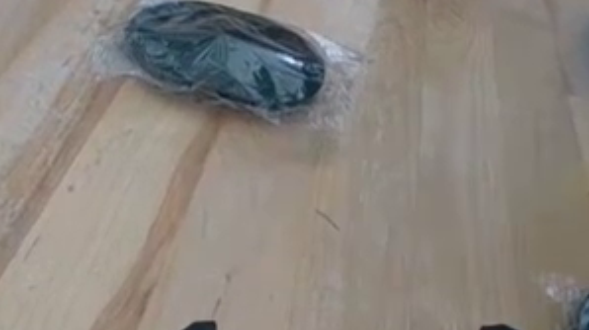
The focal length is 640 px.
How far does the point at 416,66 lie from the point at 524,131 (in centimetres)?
6.7

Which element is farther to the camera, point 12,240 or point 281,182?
point 281,182

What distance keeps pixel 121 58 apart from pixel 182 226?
9.8cm

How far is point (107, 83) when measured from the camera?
27.7cm

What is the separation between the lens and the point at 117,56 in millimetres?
293

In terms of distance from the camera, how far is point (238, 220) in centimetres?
24.2

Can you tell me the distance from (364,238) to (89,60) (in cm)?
14.1

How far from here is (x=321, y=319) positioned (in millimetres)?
220

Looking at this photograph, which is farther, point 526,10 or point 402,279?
point 526,10

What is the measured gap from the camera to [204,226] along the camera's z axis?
0.772ft

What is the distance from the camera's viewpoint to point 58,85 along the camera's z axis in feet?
0.878

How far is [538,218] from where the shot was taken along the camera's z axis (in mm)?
295

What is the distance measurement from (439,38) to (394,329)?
21.5cm

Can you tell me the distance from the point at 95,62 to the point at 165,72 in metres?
0.030

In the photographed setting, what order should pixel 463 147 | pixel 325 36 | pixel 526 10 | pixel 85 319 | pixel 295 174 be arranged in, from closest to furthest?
1. pixel 85 319
2. pixel 295 174
3. pixel 463 147
4. pixel 325 36
5. pixel 526 10

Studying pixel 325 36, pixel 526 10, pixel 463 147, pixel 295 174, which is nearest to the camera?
pixel 295 174

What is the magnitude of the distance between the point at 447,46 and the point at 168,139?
192mm

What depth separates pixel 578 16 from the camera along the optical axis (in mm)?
467

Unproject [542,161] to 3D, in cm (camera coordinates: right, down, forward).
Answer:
(12.4, -0.1, 32.9)

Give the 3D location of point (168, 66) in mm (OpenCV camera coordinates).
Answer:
(-55, -42, 287)

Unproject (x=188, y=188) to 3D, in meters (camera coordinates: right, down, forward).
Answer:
(-0.040, 0.009, 0.247)

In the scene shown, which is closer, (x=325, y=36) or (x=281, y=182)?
(x=281, y=182)

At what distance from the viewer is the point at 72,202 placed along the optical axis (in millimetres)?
226
